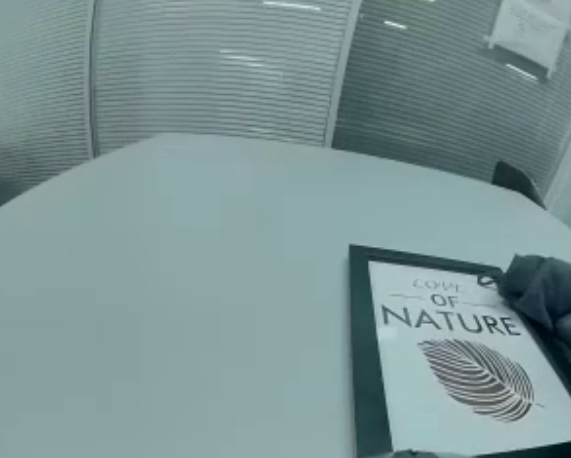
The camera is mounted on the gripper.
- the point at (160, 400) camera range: 136mm
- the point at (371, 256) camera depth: 247mm
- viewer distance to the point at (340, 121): 1227mm
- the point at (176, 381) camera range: 146mm
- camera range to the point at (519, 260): 174mm
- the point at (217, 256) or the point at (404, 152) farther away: the point at (404, 152)
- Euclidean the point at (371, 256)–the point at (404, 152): 1116mm
